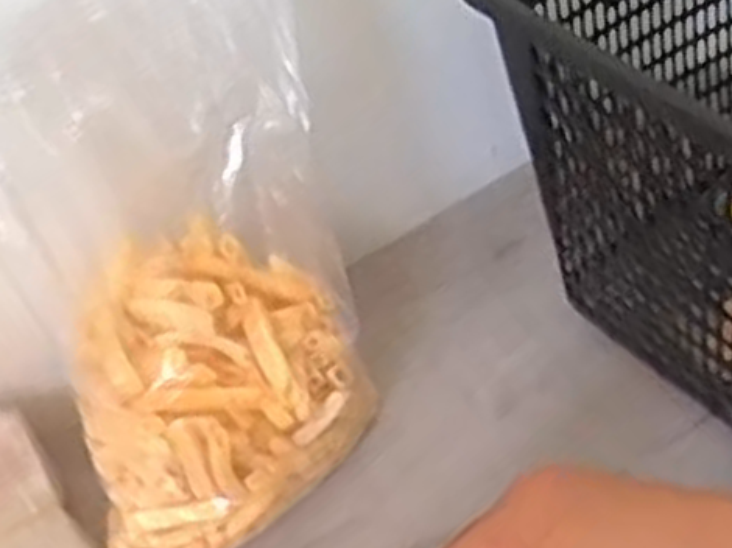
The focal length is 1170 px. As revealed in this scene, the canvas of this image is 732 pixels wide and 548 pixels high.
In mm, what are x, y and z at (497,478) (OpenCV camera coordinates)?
(97, 150, 868)

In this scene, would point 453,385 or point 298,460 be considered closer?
point 298,460

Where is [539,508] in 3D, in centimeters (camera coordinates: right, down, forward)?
(5.2, 7.0, 35.4)

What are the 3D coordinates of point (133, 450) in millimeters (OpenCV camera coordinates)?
(-147, 112, 761)

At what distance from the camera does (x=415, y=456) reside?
880mm

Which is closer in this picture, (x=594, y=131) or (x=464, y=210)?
(x=594, y=131)

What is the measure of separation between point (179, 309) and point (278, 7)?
0.20 m

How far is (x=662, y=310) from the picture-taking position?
2.668 ft

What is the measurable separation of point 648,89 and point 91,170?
376mm

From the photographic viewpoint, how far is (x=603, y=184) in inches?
30.55

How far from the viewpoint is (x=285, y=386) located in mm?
756

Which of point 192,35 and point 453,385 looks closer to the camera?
point 192,35

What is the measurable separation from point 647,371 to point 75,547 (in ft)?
1.41

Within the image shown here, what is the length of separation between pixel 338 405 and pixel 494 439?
15.5 cm

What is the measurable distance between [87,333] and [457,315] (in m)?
0.34

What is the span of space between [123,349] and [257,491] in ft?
0.42

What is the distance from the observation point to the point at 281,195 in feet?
2.40

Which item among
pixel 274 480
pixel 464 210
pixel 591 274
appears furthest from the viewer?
pixel 464 210

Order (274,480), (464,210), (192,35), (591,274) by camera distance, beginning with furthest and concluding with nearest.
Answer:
1. (464,210)
2. (591,274)
3. (274,480)
4. (192,35)

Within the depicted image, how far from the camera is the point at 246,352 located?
2.517ft

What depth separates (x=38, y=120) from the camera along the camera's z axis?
0.65 m

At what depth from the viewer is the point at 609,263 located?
0.84 metres

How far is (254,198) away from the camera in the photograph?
73.7cm
